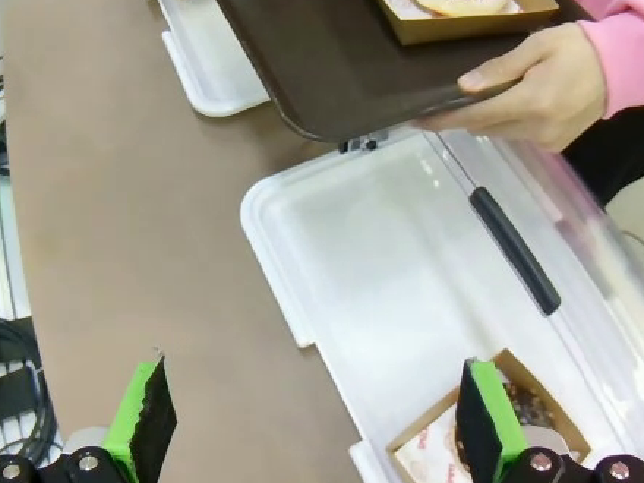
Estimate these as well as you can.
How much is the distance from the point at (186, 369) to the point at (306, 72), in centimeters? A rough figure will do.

30cm

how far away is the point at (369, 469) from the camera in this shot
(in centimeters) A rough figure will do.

42cm

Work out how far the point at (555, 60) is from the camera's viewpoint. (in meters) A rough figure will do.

0.31m

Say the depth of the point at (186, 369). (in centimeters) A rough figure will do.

49cm

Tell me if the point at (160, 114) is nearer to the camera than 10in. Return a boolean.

False

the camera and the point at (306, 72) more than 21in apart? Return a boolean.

False

